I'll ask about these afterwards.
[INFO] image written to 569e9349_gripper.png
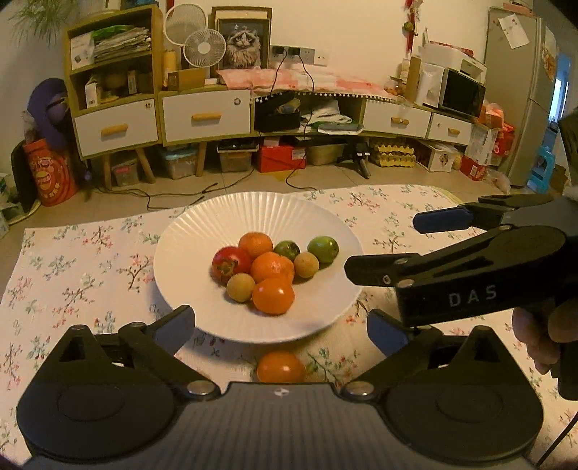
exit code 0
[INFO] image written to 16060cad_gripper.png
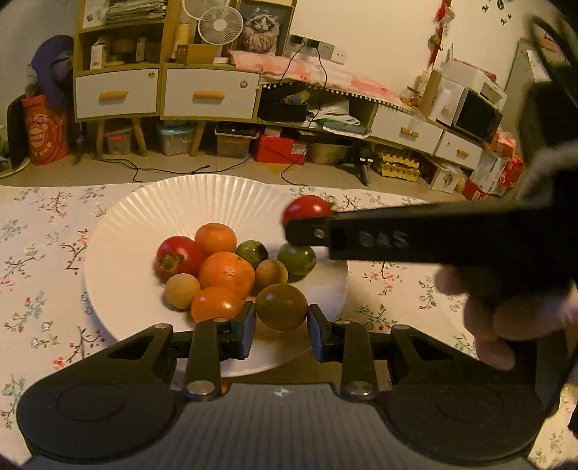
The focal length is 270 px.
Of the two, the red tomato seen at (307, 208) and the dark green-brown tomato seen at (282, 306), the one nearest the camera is the dark green-brown tomato.
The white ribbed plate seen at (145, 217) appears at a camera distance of 22.5 cm.
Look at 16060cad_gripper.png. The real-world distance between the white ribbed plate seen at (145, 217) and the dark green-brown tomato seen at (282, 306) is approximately 16.0 cm.
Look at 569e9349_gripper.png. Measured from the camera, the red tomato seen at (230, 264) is 24.7 cm away.
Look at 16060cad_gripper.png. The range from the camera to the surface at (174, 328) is 16.4 cm.
